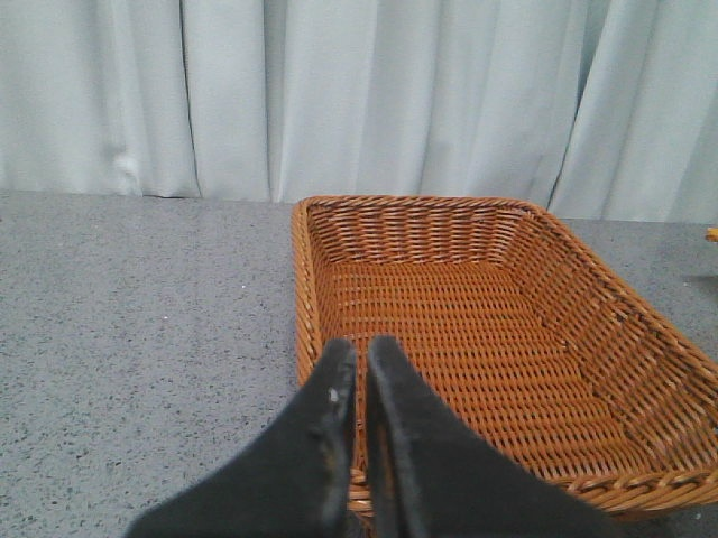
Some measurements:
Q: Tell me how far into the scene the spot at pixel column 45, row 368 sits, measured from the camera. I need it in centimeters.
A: In this image, the depth of the spot at pixel column 45, row 368 is roughly 37.4 cm.
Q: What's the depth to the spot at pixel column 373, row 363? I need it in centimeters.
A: The spot at pixel column 373, row 363 has a depth from the camera of 9.9 cm.
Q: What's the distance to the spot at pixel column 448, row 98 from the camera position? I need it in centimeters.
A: From the lens, the spot at pixel column 448, row 98 is about 64.2 cm away.
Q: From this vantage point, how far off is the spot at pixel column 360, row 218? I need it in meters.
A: The spot at pixel column 360, row 218 sits 0.512 m from the camera.
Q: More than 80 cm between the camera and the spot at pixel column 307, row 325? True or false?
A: false
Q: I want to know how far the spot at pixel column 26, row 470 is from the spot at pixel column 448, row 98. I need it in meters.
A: The spot at pixel column 26, row 470 and the spot at pixel column 448, row 98 sit about 0.531 m from each other.
